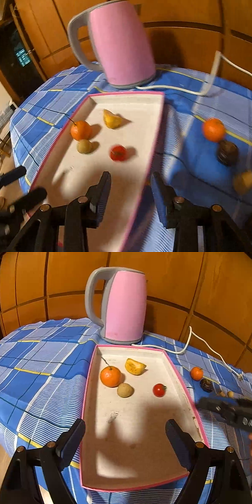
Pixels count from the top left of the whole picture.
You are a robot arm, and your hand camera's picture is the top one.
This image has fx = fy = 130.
[request] I'd like the distance from the camera to the red tomato at (118, 152). Give it in inches.
[reply] 7.3
[request] To pick up the red tomato at (118, 152), how wide is it across (inches)?
[reply] 1.0
[request] In this picture, how far from the camera is the pink kettle at (121, 41) (inches)?
[reply] 8.9
[request] Can you measure the pink-rimmed white tray at (158, 128) to the red tomato at (118, 152) (inches)?
[reply] 2.7
